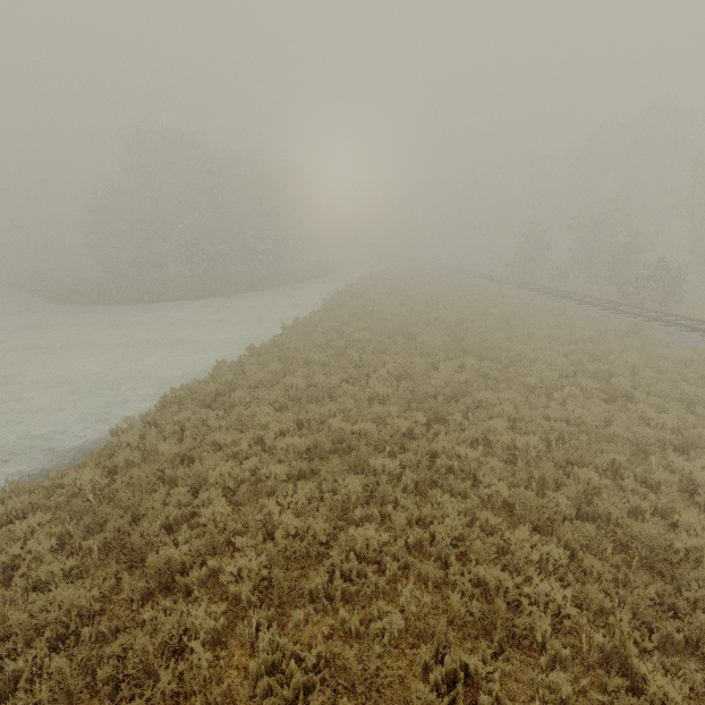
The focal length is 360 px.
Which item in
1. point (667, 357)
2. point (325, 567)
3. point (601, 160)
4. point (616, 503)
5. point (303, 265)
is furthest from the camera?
point (303, 265)

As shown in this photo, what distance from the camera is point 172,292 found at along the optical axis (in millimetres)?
32271

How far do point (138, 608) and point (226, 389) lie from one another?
7.32m

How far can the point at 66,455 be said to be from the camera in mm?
9118

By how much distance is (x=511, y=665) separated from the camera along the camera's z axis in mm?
4290

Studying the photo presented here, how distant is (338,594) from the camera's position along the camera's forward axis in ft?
16.6

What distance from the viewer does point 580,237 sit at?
3146cm

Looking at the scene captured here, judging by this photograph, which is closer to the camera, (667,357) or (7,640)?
(7,640)

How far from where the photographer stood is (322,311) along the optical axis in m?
23.9

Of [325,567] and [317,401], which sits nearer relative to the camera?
[325,567]

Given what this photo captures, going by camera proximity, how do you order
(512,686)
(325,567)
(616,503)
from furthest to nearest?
(616,503) → (325,567) → (512,686)

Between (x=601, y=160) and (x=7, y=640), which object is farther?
(x=601, y=160)

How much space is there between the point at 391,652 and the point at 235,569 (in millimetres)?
2399

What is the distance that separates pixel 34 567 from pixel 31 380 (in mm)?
13014

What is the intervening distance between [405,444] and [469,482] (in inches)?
65.2

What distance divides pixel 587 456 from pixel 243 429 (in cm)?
788
